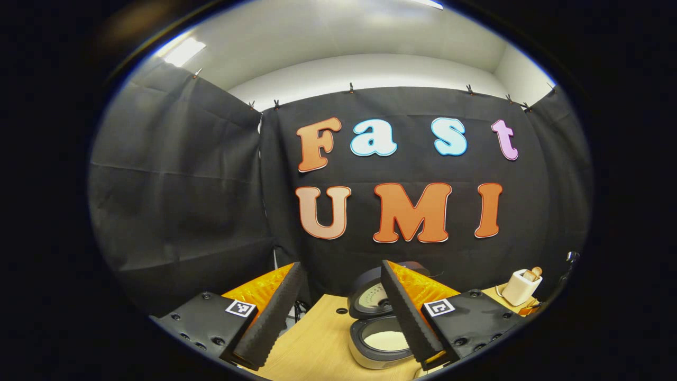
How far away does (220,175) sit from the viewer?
27.18 inches

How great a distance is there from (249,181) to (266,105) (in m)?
0.701

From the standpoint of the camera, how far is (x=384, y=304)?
1.249 feet

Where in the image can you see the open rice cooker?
(378, 338)

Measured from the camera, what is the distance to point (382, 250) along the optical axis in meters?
0.760

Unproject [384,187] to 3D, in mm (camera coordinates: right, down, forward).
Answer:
(213, -24, 763)

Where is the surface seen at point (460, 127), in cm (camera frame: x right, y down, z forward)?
(64.6, -39.1, 66.3)

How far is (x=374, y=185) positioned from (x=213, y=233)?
2.633 feet

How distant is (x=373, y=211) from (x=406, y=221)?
0.167 metres

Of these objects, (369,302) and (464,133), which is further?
(464,133)

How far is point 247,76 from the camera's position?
1.344 metres

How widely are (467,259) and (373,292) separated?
0.621 m

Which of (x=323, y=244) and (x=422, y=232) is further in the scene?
(x=323, y=244)

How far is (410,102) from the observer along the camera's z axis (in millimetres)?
751

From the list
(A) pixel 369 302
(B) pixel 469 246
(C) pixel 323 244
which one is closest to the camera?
(A) pixel 369 302

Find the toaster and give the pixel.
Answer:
(521,288)

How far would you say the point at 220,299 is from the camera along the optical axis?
63 millimetres

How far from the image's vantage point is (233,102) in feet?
2.465

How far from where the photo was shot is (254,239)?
0.846m
